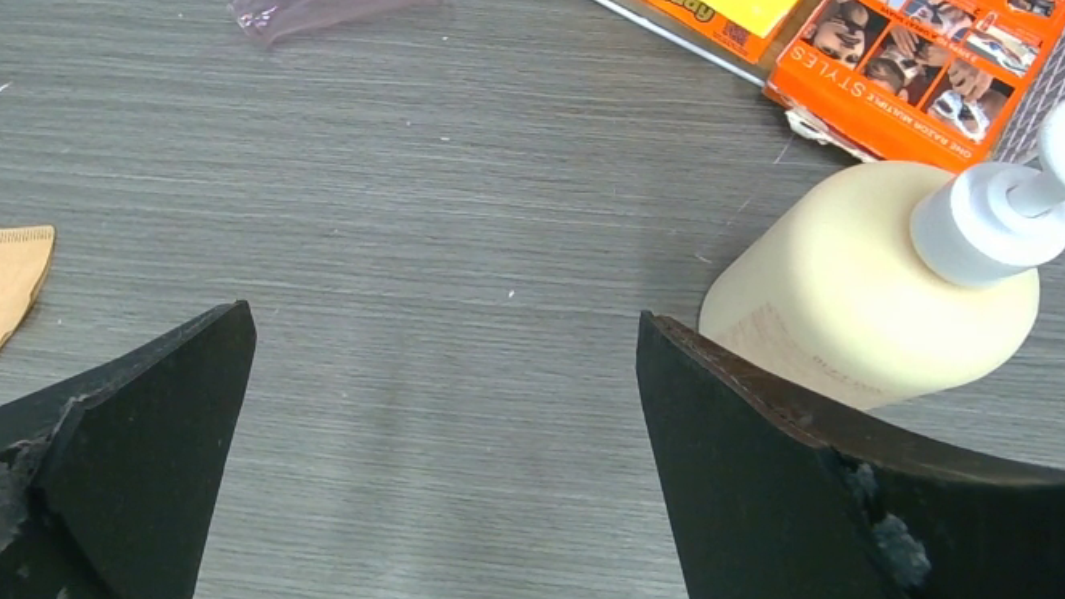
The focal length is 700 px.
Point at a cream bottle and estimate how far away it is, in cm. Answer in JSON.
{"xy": [877, 299], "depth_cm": 21.0}
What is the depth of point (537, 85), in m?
0.377
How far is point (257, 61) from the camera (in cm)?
38.7
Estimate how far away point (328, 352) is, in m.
0.328
